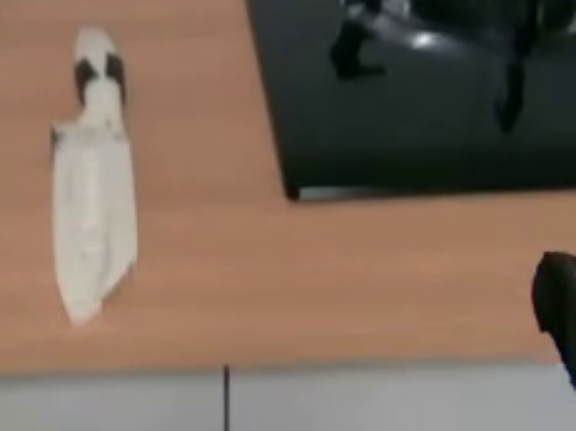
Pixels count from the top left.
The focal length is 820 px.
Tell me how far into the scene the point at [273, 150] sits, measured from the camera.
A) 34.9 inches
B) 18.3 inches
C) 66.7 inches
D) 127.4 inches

B

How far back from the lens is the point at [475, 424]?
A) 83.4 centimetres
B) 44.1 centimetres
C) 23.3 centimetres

B

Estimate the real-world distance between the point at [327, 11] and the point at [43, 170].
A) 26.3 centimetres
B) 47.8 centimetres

A

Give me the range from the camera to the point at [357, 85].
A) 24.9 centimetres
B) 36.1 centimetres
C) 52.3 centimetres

C

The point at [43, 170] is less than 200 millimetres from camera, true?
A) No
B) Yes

A

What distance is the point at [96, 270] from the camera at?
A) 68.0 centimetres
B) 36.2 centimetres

B

